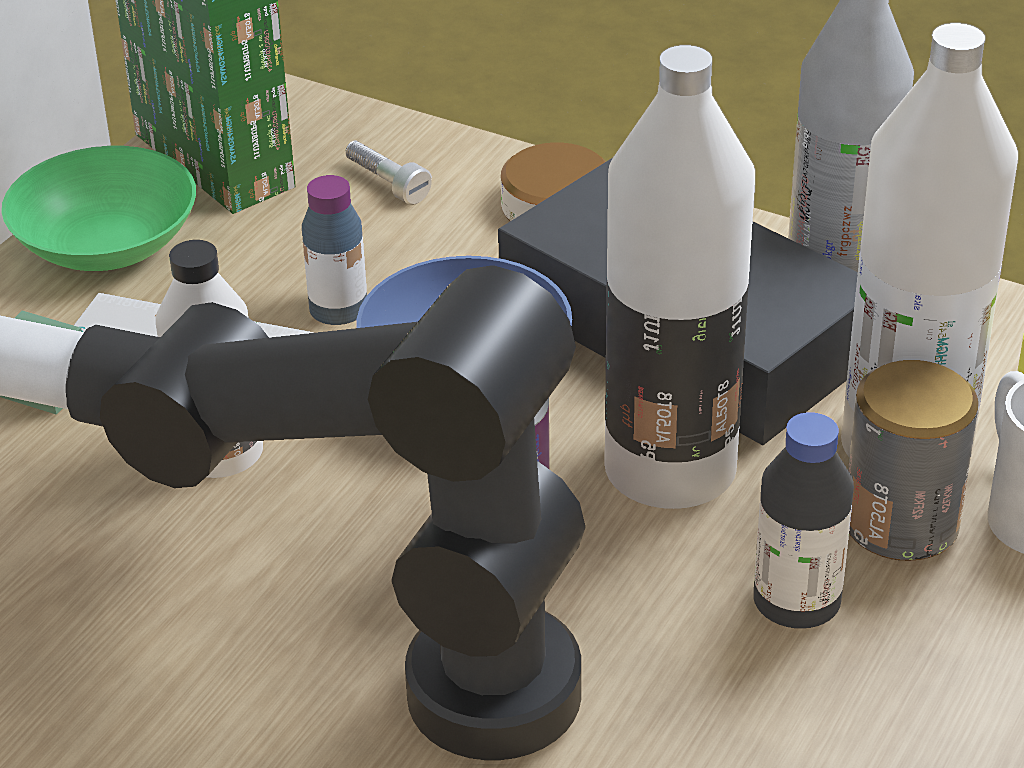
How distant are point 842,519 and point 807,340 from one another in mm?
196

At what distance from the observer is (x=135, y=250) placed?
1595 mm

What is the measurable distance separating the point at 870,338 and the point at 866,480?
0.094m

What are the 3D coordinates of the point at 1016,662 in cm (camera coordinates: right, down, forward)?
(30.3, 16.7, 131.3)

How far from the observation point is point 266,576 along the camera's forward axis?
138.1 centimetres

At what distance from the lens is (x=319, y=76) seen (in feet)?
11.355

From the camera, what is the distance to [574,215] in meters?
1.571

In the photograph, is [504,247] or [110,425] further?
[504,247]

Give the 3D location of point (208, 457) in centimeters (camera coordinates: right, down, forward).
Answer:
(-17.9, 4.3, 129.2)

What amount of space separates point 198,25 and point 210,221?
161mm

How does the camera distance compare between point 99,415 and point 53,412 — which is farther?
point 53,412

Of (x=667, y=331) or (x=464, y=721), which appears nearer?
(x=464, y=721)

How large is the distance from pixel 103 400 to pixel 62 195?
42.4 centimetres

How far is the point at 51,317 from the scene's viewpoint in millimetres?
1594

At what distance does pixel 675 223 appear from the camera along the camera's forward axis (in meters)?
1.281

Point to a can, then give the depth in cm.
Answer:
(910,458), 132.3 cm

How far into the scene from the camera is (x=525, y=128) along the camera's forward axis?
3333 millimetres

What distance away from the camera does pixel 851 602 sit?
135.4cm
